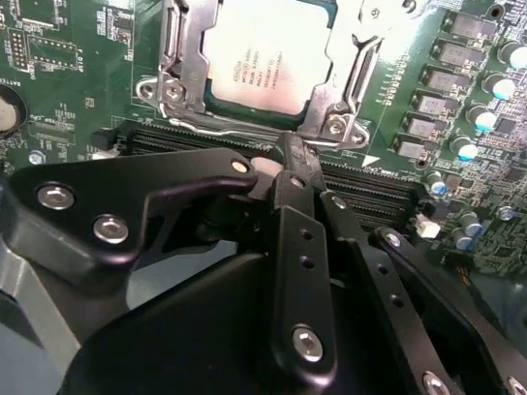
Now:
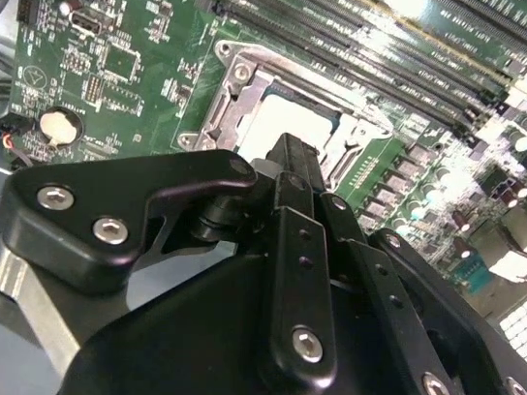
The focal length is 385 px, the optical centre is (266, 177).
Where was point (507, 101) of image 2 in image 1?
out of view
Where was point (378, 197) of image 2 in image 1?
[421, 109]
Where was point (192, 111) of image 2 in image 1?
[142, 47]
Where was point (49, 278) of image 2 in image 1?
on the gripper
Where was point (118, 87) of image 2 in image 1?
[46, 38]
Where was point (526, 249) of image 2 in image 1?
out of view
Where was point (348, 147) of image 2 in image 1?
[360, 45]
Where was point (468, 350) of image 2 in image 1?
on the gripper
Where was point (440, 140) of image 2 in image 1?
[497, 1]
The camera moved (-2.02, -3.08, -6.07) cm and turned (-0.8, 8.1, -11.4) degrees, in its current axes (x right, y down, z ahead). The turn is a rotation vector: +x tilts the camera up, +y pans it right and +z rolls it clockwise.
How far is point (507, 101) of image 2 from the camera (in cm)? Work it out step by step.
Match in image 1: out of view, so can't triangulate
Estimated depth ~ 18.2 cm
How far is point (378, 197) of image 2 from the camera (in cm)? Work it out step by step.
Match in image 1: (421, 109)
Lens distortion: small
Without the rotation = (421, 109) rotated by (0.8, -8.1, 11.4) degrees = (372, 132)
Parallax in y = 132 - 197 = -65 px
Pixels from centre = 132 - 177 = -45 px
Depth = (focal length * move down - pixels from centre * move ahead) / parallax = (385 * (-3.08) - (-45) * (-6.07)) / (-65) = (-1185.8 - 273.15) / (-65) = -1458.95 / (-65) = 22.4 cm
